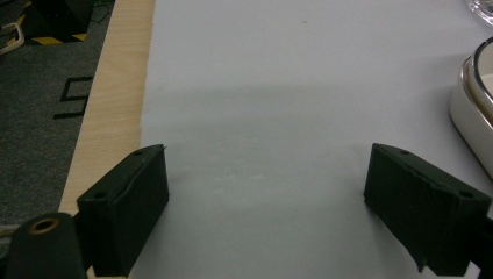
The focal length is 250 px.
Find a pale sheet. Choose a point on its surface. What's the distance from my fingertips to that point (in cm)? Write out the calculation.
Where the fingertips would meet: at (268, 156), depth ~ 11.4 cm
Pale sheet: at (292, 80), depth ~ 13.3 cm
Forward = object depth - fingertip depth = 13.3 - 11.4 = 1.9 cm
Right of the fingertips ~ 1.5 cm
Down from the fingertips ~ -3.8 cm
Distance = sqrt(forward**2 + right**2 + down**2) = sqrt(1.9**2 + 1.5**2 + (-3.8)**2) = 4.5 cm
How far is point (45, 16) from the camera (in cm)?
108.5
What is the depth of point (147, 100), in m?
0.129
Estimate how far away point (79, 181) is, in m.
0.124
